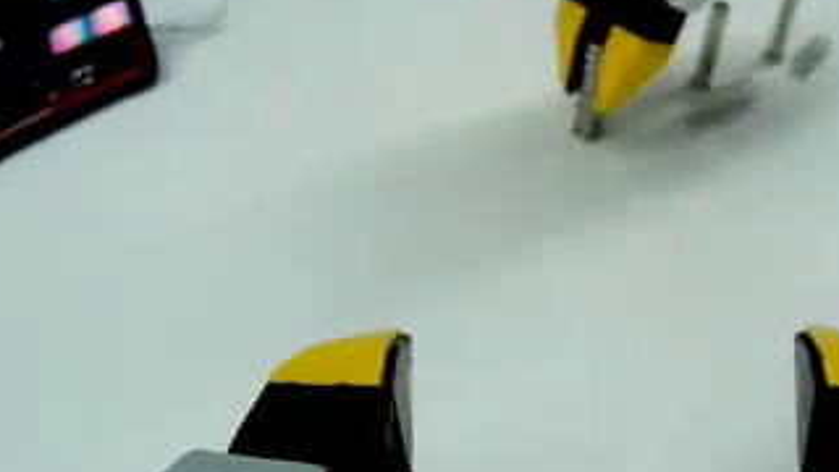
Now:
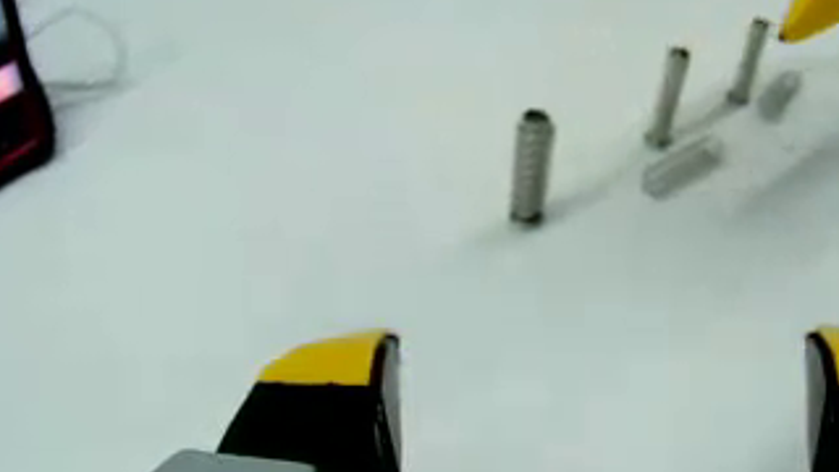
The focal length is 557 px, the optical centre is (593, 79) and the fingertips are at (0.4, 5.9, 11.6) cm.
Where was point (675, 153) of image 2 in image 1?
[713, 106]
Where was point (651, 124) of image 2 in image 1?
[693, 73]
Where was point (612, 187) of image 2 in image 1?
[655, 137]
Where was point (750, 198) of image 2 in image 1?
[781, 154]
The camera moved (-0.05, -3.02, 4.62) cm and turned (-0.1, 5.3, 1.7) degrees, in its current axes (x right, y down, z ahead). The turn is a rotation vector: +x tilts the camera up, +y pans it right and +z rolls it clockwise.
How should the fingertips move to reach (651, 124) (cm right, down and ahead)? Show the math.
Same point in image 1: (693, 73)
Lens distortion: small
Corrected for the turn = (693, 73) rotated by (0.1, -5.3, -1.7) degrees = (640, 70)
Shift in y = 70 − 124 = -54 px
Pixels from centre = 70 − 79 = -9 px
Depth = (focal length × move down − pixels from centre × move ahead) ÷ shift = (557 × (-3.02) − (-9) × 4.62) ÷ (-54) = (-1682.14 − (-41.58)) ÷ (-54) = -1640.56 ÷ (-54) = 30.4 cm
Right of the camera = (x − centre x) × depth ÷ focal length = (651 − 593) × 30.4 ÷ 557 = 3.2 cm
Down from the camera = (y − centre y) × depth ÷ focal length = (124 − 79) × 30.4 ÷ 557 = 2.5 cm
Offset = (right, down, depth) − fingertips = (3.2, 2.5, 30.4) − (0.4, 5.9, 11.6) = (2.8, -3.4, 18.8) cm
Is that point where the fingertips would close? no
